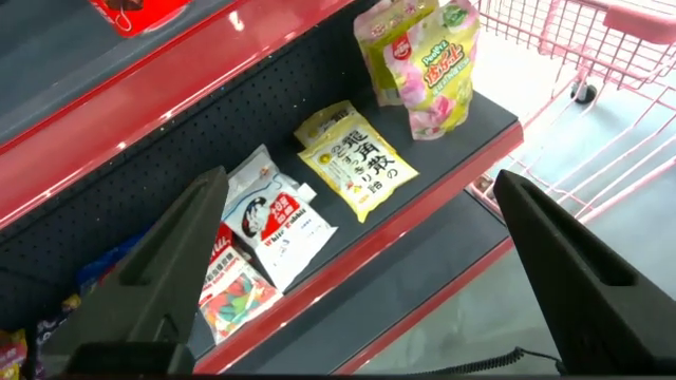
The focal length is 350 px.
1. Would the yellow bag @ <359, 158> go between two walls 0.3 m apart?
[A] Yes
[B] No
[A]
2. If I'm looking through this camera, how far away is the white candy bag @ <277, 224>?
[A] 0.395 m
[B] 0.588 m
[B]
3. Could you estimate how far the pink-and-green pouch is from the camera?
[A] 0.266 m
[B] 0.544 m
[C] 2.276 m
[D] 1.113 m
[B]
